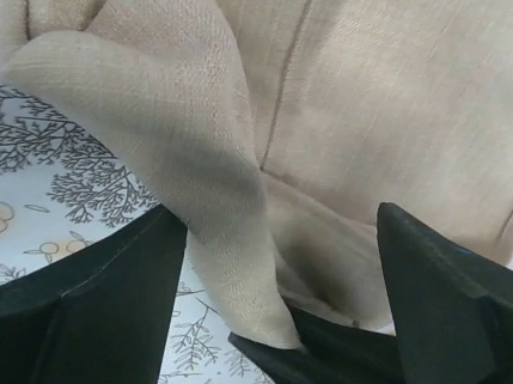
the beige napkin @ x=303, y=46 forward offset from the jaw tips along the tool axis ... 4.5 centimetres
the beige napkin @ x=303, y=46 lateral displacement from the gripper axis ... right by 0.7 centimetres
